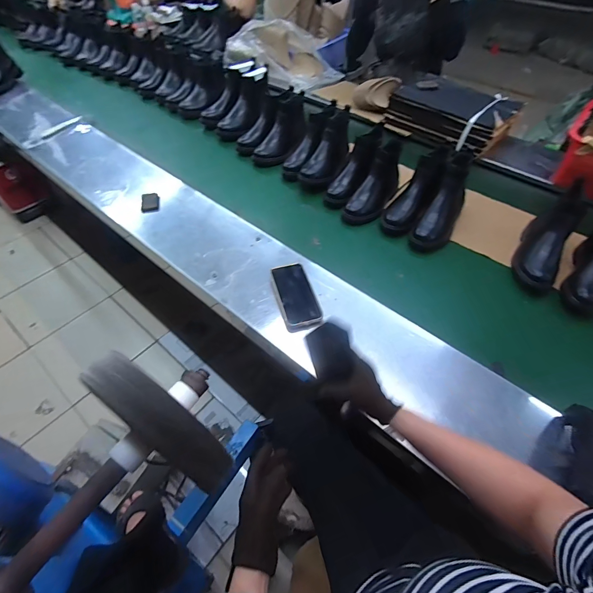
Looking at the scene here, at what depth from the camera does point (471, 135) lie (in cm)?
104.4

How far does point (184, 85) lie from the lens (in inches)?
52.43

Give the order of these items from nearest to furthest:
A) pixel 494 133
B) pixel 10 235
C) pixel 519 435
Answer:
pixel 519 435 < pixel 494 133 < pixel 10 235

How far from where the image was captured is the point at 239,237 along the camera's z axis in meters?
0.870

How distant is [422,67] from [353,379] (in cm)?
136.8

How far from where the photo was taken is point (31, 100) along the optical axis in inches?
61.74

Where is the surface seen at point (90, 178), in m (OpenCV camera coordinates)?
(-0.640, -0.367, 1.031)

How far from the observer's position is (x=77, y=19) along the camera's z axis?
66.53 inches

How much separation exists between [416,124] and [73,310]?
5.727ft

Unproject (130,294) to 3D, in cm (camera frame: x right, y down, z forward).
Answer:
(-85.9, -0.9, 172.4)

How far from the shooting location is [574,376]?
78.4 centimetres

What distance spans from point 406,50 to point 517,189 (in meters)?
0.731

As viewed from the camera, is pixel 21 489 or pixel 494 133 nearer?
pixel 21 489

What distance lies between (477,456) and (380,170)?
2.421ft

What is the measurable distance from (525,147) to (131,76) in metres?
1.655

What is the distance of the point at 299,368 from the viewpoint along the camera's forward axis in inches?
25.16

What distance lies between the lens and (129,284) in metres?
1.726

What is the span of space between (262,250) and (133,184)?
49.9 centimetres

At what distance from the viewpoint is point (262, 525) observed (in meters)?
0.422

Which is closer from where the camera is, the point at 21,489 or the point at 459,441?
the point at 459,441

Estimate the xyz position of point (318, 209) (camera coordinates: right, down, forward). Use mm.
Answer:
(66, -261, 996)

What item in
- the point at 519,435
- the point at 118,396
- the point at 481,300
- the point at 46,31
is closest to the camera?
the point at 118,396

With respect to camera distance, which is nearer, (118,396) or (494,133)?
(118,396)
